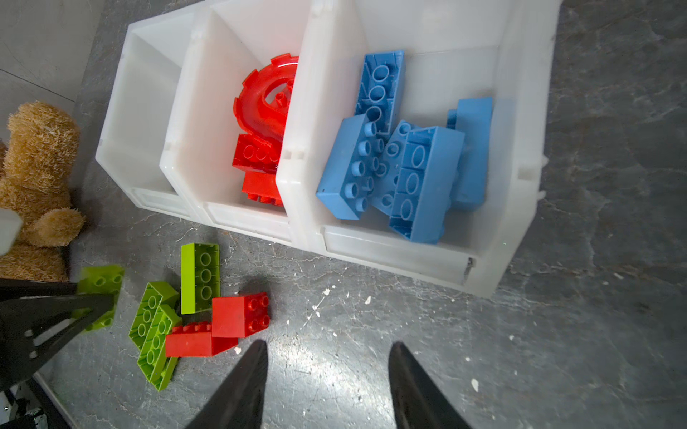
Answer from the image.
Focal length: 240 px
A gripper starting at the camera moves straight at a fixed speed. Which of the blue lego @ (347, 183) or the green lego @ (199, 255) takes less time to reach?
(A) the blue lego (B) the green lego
(A) the blue lego
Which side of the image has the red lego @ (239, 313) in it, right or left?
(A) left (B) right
(A) left
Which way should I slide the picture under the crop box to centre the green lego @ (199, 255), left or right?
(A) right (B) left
(A) right
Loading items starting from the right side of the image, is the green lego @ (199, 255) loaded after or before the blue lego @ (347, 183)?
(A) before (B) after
(B) after
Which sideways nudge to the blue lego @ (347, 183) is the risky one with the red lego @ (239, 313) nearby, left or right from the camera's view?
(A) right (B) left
(B) left
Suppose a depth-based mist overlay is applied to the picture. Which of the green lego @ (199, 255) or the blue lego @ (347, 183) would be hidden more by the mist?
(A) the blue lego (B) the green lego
(B) the green lego
